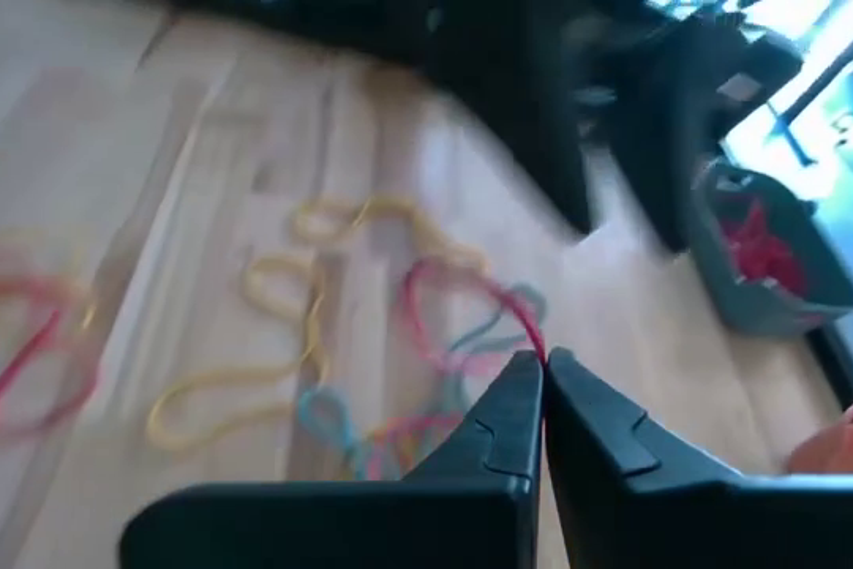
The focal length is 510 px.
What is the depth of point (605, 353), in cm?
35.2
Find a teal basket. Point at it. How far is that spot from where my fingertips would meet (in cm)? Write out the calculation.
Where the fingertips would meet: at (547, 371), depth ≈ 10.9 cm
Teal basket: at (760, 308), depth ≈ 38.3 cm
Forward = object depth − fingertip depth = 38.3 − 10.9 = 27.4 cm
Right of the fingertips ≈ 18.7 cm
Down from the fingertips ≈ 0.0 cm
Distance = √(forward² + right² + down²) = √(27.4² + 18.7² + 0.0²) = 33.2 cm
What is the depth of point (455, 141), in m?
0.426
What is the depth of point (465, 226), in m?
0.373
